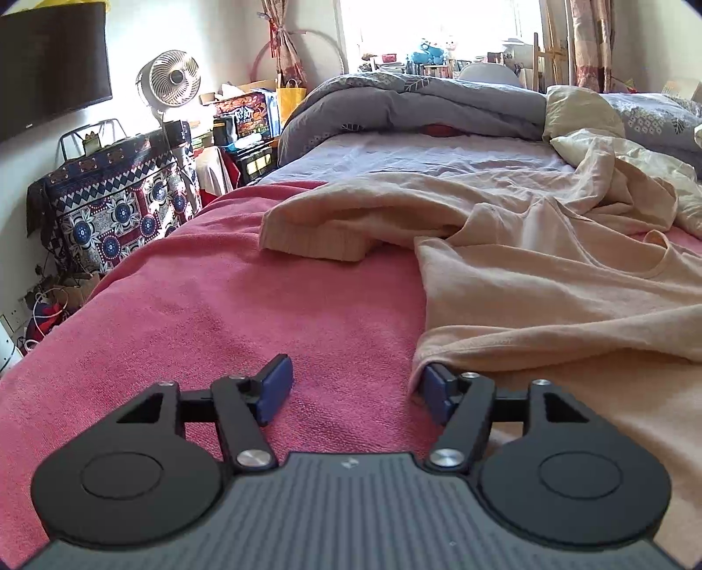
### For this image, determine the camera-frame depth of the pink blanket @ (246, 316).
Its depth is about 202 mm.

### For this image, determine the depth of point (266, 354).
Its depth is about 171 mm.

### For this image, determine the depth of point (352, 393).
Its depth is about 148 mm.

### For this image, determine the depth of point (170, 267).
Its depth is about 257 mm.

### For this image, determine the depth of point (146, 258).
Its depth is about 273 mm.

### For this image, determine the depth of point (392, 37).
Its depth is about 2292 mm.

